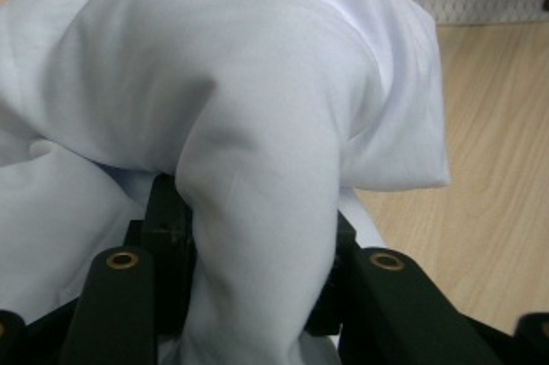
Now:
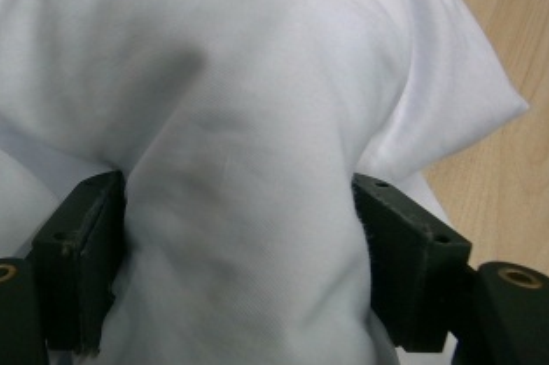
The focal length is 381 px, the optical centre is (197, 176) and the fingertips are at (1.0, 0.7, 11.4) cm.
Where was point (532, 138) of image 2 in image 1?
[476, 171]
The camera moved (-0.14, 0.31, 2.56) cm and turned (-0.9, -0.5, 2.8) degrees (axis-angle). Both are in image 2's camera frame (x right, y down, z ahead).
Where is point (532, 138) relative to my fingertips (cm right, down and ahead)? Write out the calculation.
Same point in image 1: (476, 171)
Lens distortion: small
Without the rotation = (476, 171) rotated by (0.9, 0.5, -2.8) degrees = (481, 151)
Shift in x = 481 - 532 = -51 px
Pixels from centre = 481 - 197 = 284 px
Depth = (focal length · move right - pixels from centre · move ahead) / shift = (381 · (-0.14) - 284 · 2.56) / (-51) = (-53.34 - 727.04) / (-51) = -780.38 / (-51) = 15.3 cm
Right of the camera = (x - centre x) · depth / focal length = (532 - 197) · 15.3 / 381 = 13.5 cm
Down from the camera = (y - centre y) · depth / focal length = (138 - 176) · 15.3 / 381 = -1.5 cm
Offset = (right, down, depth) - fingertips = (13.5, -1.5, 15.3) - (1.0, 0.7, 11.4) = (12.5, -2.2, 3.9) cm
Between the fingers? no
